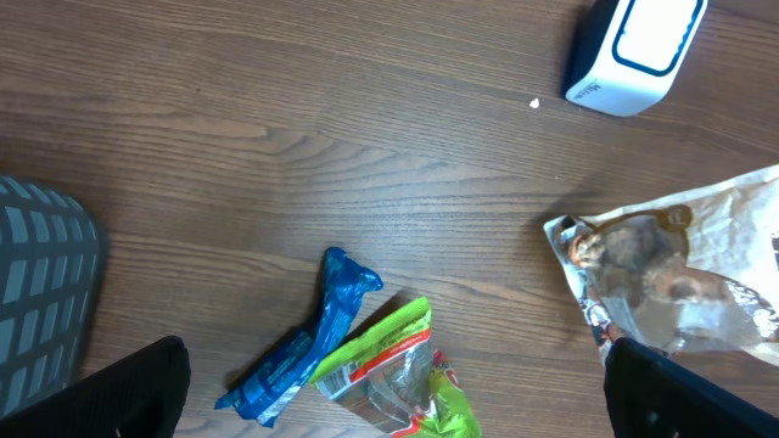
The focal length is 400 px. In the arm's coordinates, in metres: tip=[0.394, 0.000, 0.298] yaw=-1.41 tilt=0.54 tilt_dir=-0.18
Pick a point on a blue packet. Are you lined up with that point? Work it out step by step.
Blue packet: at (263, 393)
Spot straight below the gripper: (333, 270)
Error right in the image ≈ -0.060 m
Error up in the image ≈ -0.106 m
Image right, in the arm's axes = (cos(yaw), sin(yaw)) = (cos(-1.41), sin(-1.41)) = (0.160, -0.987)
Image up, in the arm's axes = (-sin(yaw), cos(yaw)) = (0.987, 0.160)
Move = error right · image right + error up · image up = -0.060 · (0.160, -0.987) + (-0.106) · (0.987, 0.160) = (-0.114, 0.042) m
Goal = tip + move = (0.394, 0.000) + (-0.114, 0.042) = (0.280, 0.042) m
Distance to move = √((-0.114)² + 0.042²) = 0.121 m
Lined up (within 0.02 m)? 0.121 ≥ 0.02, so no
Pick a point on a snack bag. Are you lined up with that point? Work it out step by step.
Snack bag: at (385, 376)
Spot straight below the gripper: (333, 270)
Error right in the image ≈ 0.045 m
Error up in the image ≈ -0.091 m
Image right, in the arm's axes = (cos(yaw), sin(yaw)) = (cos(-1.41), sin(-1.41)) = (0.160, -0.987)
Image up, in the arm's axes = (-sin(yaw), cos(yaw)) = (0.987, 0.160)
Move = error right · image right + error up · image up = 0.045 · (0.160, -0.987) + (-0.091) · (0.987, 0.160) = (-0.083, -0.059) m
Goal = tip + move = (0.394, 0.000) + (-0.083, -0.059) = (0.311, -0.059) m
Distance to move = √((-0.083)² + (-0.059)²) = 0.102 m
Lined up (within 0.02 m)? 0.102 ≥ 0.02, so no
